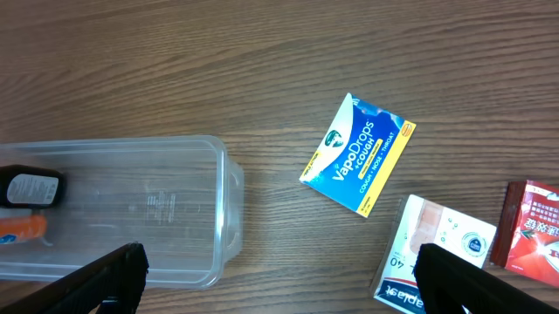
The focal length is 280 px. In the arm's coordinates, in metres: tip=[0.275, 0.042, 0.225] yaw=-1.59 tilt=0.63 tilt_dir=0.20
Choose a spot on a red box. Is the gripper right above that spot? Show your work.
Red box: at (525, 252)
Where the gripper would land: (310, 223)
Offset right in the image ≈ 0.197 m
Offset up in the image ≈ -0.021 m
Image right, in the arm's axes = (cos(yaw), sin(yaw)) = (cos(-1.59), sin(-1.59)) = (-0.019, -1.000)
Image up, in the arm's axes = (-sin(yaw), cos(yaw)) = (1.000, -0.019)
Move = offset right · image right + offset up · image up = 0.197 · (-0.019, -1.000) + (-0.021) · (1.000, -0.019) = (-0.025, -0.197) m
Goal = tip + move = (0.275, 0.042) + (-0.025, -0.197) = (0.250, -0.155) m
Length of the move = √((-0.025)² + (-0.197)²) = 0.199 m
Lined up (within 0.02 m)? 0.199 ≥ 0.02, so no
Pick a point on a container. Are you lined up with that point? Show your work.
Container: at (155, 187)
Where the gripper would land: (310, 223)
Offset right in the image ≈ -0.199 m
Offset up in the image ≈ 0.042 m
Image right, in the arm's axes = (cos(yaw), sin(yaw)) = (cos(-1.59), sin(-1.59)) = (-0.019, -1.000)
Image up, in the arm's axes = (-sin(yaw), cos(yaw)) = (1.000, -0.019)
Move = offset right · image right + offset up · image up = -0.199 · (-0.019, -1.000) + 0.042 · (1.000, -0.019) = (0.046, 0.198) m
Goal = tip + move = (0.275, 0.042) + (0.046, 0.198) = (0.321, 0.240) m
Length of the move = √(0.046² + 0.198²) = 0.203 m
Lined up (within 0.02 m)? 0.203 ≥ 0.02, so no
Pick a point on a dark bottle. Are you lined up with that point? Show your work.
Dark bottle: at (31, 186)
Where the gripper would land: (310, 223)
Offset right in the image ≈ -0.339 m
Offset up in the image ≈ 0.041 m
Image right, in the arm's axes = (cos(yaw), sin(yaw)) = (cos(-1.59), sin(-1.59)) = (-0.019, -1.000)
Image up, in the arm's axes = (-sin(yaw), cos(yaw)) = (1.000, -0.019)
Move = offset right · image right + offset up · image up = -0.339 · (-0.019, -1.000) + 0.041 · (1.000, -0.019) = (0.047, 0.338) m
Goal = tip + move = (0.275, 0.042) + (0.047, 0.338) = (0.322, 0.380) m
Length of the move = √(0.047² + 0.338²) = 0.341 m
Lined up (within 0.02 m)? 0.341 ≥ 0.02, so no
